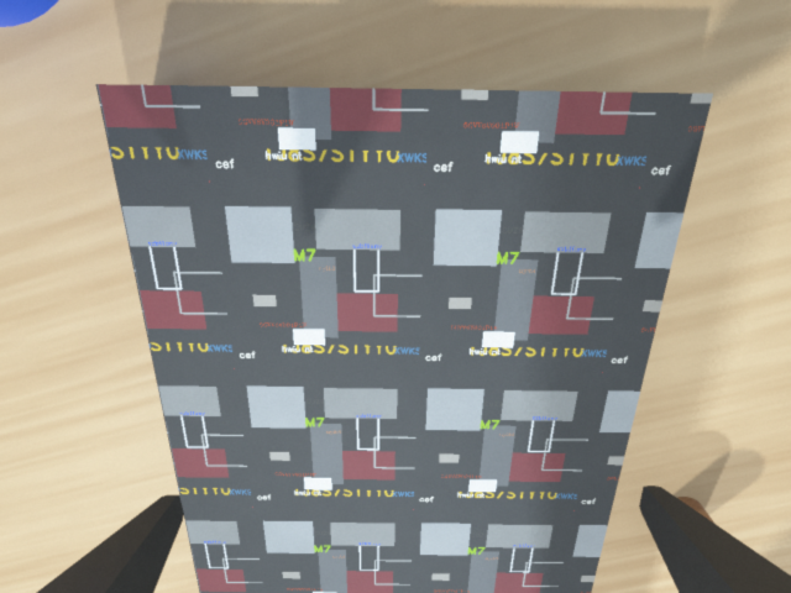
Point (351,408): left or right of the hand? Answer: left
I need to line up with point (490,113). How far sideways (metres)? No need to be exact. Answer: 0.02 metres to the right
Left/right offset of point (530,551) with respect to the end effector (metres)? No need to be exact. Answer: 0.05 metres to the right
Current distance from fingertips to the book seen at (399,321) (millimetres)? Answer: 66 millimetres
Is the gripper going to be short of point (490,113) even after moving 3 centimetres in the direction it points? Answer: yes
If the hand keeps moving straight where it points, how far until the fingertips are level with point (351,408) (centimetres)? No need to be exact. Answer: 7 centimetres
